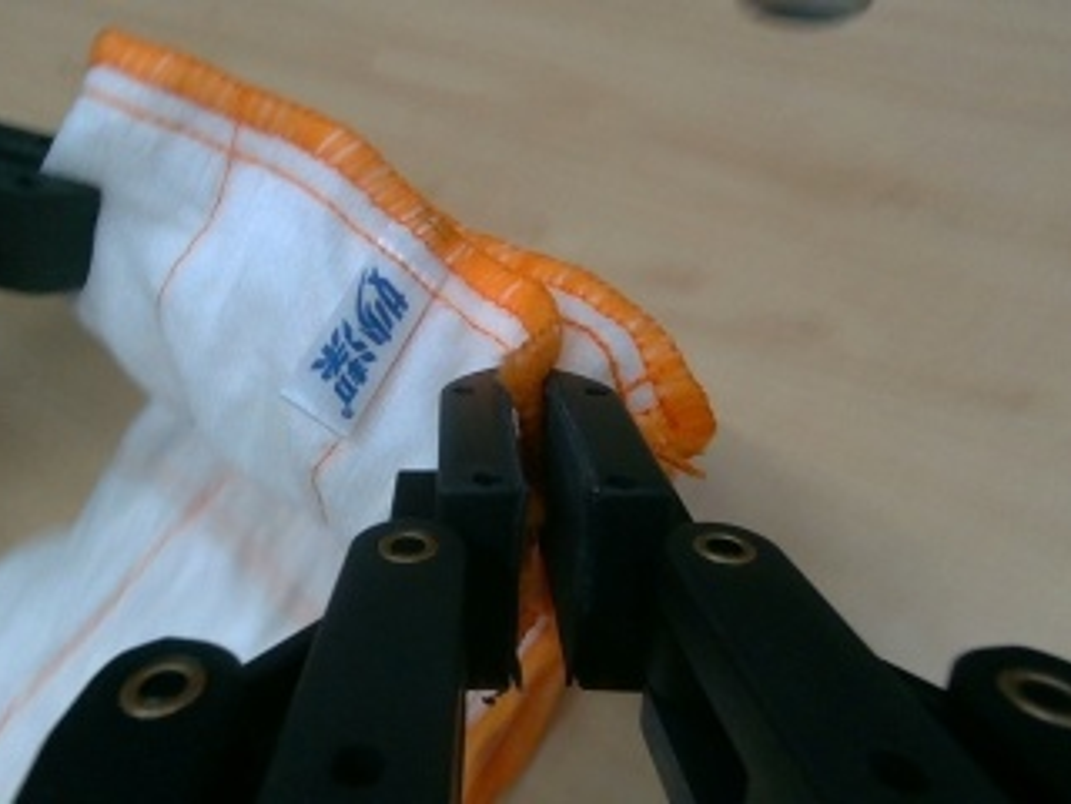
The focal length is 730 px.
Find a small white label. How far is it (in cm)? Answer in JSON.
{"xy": [346, 363], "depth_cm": 10.2}
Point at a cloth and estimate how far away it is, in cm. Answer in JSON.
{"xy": [296, 299], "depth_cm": 10.5}
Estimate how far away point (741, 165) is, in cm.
23.5
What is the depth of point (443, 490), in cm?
7.3
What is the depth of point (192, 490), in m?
0.18
